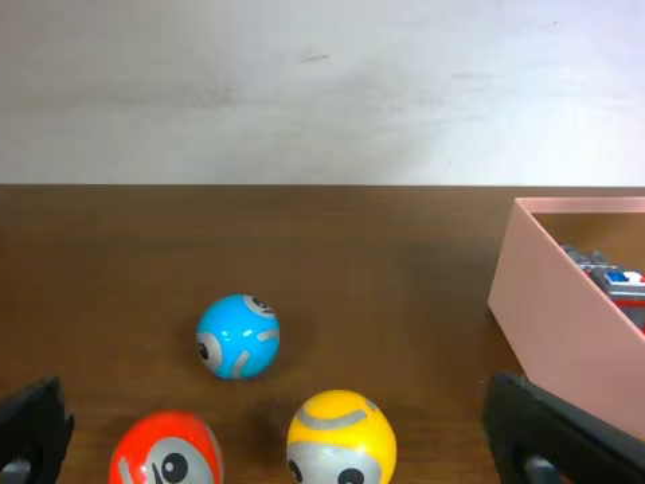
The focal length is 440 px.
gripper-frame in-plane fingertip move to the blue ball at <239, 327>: left 2.7 centimetres, down 10.8 centimetres
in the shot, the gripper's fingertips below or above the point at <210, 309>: below
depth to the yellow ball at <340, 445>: 21.3 centimetres
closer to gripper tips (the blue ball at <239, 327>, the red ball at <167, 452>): the red ball
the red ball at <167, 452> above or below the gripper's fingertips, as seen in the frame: below
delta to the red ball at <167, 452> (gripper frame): left 5.4 centimetres, down 10.9 centimetres, forward 7.2 centimetres
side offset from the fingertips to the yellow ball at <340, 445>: right 3.0 centimetres
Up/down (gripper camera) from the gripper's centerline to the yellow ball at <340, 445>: down
